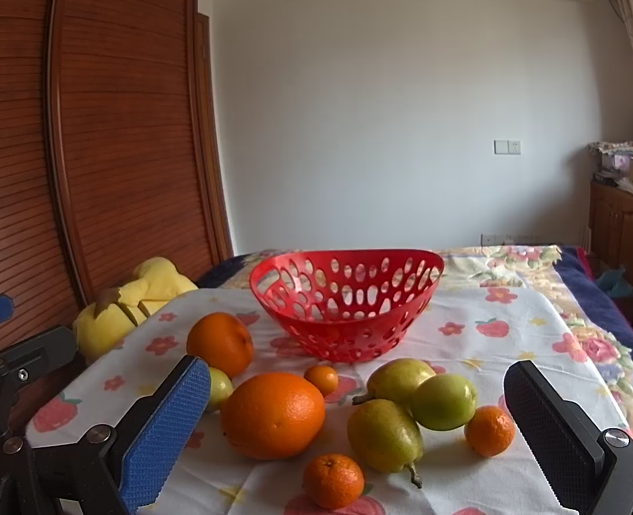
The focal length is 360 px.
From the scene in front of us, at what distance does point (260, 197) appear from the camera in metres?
2.489

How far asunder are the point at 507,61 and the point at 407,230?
1286mm

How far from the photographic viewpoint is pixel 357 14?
1859mm

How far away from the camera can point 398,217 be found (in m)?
2.237

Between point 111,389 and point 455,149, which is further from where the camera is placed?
point 455,149

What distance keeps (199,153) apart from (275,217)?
113.7cm

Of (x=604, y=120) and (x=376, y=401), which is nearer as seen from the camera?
(x=376, y=401)

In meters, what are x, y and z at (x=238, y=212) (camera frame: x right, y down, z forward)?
(-0.580, -0.331, 2.587)

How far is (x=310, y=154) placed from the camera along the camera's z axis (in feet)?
7.471

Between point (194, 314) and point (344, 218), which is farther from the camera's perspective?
point (344, 218)

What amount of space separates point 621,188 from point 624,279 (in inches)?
19.27

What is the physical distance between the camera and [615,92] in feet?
4.815

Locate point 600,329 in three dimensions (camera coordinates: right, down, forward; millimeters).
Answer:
(786, 206, 746)

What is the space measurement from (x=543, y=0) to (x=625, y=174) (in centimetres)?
120.0

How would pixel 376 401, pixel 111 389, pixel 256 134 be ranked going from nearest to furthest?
pixel 376 401 → pixel 111 389 → pixel 256 134

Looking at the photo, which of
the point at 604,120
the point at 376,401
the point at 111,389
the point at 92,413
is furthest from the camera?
the point at 604,120

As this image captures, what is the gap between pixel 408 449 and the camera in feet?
0.778

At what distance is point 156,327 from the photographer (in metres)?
0.561

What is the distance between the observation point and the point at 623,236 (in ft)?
4.465

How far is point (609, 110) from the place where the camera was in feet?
5.002

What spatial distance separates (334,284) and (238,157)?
2120mm

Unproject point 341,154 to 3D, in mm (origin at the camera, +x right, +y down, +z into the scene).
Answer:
(149, -659, 2214)

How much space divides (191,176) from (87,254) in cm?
59.8
